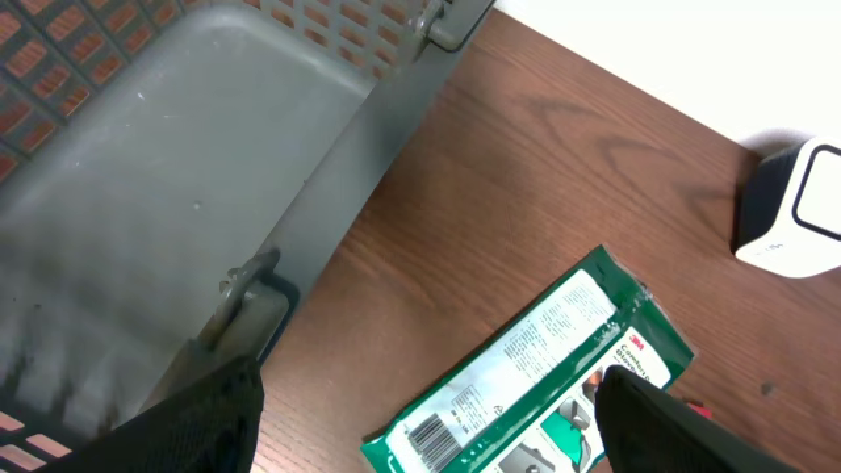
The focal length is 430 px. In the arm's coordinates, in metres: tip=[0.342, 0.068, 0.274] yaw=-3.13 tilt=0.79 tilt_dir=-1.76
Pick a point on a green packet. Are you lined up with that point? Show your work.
Green packet: at (503, 418)
Where the gripper would land, going straight down: (355, 378)
Error right in the picture ~ 0.125 m
Error up in the picture ~ -0.030 m
Picture right, in the arm's axes = (cos(yaw), sin(yaw)) = (cos(-3.13), sin(-3.13)) = (-1.000, -0.012)
Picture up, in the arm's axes = (-sin(yaw), cos(yaw)) = (0.012, -1.000)
Move = error right * picture right + error up * picture up = 0.125 * (-1.000, -0.012) + (-0.030) * (0.012, -1.000) = (-0.125, 0.028) m
Goal = tip + move = (0.342, 0.068) + (-0.125, 0.028) = (0.217, 0.096) m
Distance to move = sqrt((-0.125)**2 + 0.028**2) = 0.128 m
Lined up (within 0.02 m)? 0.128 >= 0.02, so no
